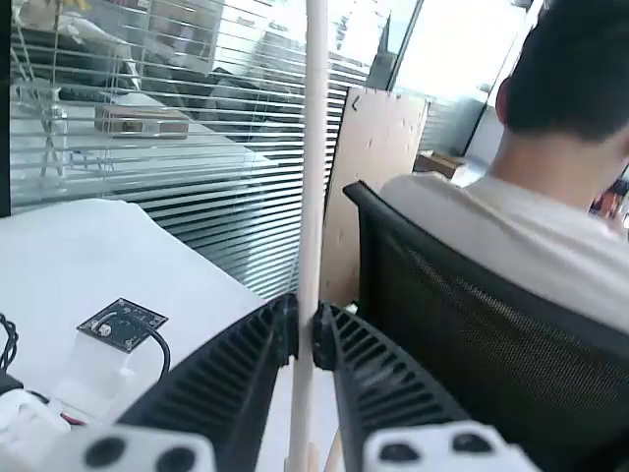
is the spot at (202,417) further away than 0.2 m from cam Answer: nope
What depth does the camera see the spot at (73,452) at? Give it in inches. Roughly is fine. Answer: 3 in, roughly.
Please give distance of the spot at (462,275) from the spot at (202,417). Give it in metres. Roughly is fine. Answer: Somewhere around 0.42 m.
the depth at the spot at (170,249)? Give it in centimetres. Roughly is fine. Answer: It's 60 cm away.
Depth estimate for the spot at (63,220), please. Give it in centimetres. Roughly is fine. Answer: Its depth is about 59 cm.
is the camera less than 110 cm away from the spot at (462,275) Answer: yep
